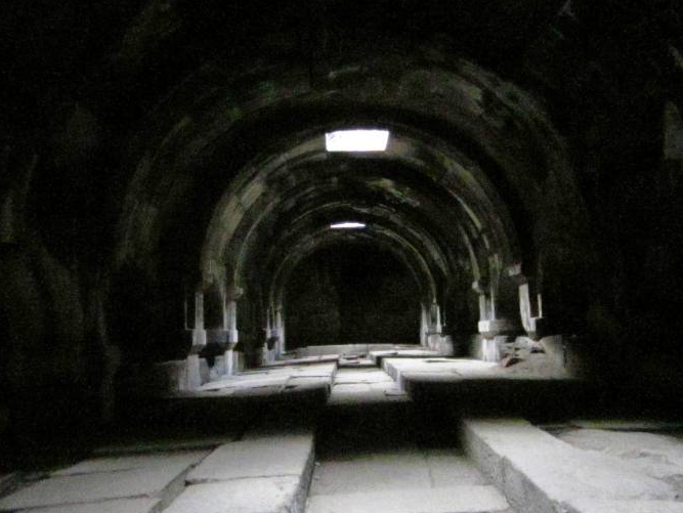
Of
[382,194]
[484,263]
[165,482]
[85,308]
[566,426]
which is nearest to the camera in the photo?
[165,482]

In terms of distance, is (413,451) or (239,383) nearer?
(413,451)

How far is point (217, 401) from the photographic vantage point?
554 centimetres

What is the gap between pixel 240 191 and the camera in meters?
7.80

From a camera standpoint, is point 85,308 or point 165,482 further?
point 85,308

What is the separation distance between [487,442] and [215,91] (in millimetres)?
3696

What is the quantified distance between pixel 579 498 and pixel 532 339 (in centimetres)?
507

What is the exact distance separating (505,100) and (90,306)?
3829mm

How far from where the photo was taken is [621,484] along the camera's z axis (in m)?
2.31

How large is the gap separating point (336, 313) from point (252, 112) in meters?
14.4

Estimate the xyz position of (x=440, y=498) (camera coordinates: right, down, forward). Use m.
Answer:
(0.47, 1.15, 3.02)

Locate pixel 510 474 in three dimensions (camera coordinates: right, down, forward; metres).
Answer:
(0.76, 0.98, 2.84)

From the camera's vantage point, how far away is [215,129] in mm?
6184

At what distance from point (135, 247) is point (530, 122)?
3715 millimetres

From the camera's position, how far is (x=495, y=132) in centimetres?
632

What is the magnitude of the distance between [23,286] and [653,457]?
388 cm

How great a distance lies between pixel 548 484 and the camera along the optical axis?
2.38 metres

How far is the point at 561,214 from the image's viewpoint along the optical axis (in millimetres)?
5998

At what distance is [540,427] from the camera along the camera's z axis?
3.90 metres

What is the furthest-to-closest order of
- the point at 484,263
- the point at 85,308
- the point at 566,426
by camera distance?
the point at 484,263, the point at 85,308, the point at 566,426

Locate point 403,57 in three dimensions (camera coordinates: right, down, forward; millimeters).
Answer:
(535, -1701, 5399)

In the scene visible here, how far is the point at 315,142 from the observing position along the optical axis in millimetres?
8081

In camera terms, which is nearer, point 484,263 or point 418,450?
point 418,450
